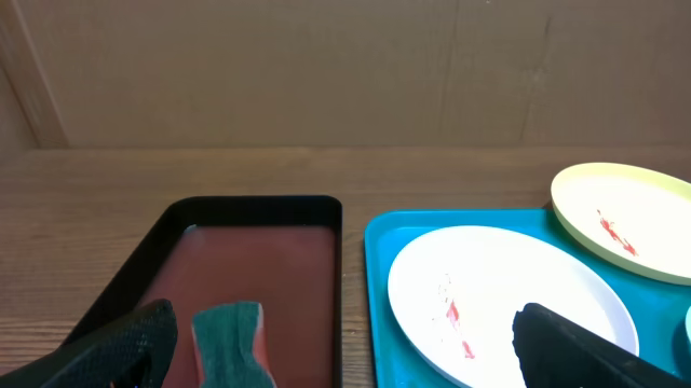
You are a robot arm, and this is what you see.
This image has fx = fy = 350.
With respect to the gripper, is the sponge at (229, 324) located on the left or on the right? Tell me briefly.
Left, that's it.
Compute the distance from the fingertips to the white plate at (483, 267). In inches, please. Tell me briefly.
10.8 in, roughly.
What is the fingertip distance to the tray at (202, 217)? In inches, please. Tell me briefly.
That's about 13.2 in.
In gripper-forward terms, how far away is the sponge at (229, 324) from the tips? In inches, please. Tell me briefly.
The sponge at (229, 324): 4.5 in.
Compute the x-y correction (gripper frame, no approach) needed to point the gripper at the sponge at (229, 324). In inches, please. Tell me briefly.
Shift 3.3 in to the left and 4.8 in down.
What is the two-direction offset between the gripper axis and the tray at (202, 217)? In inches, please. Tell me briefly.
It's 6.4 in to the left and 4.8 in down.
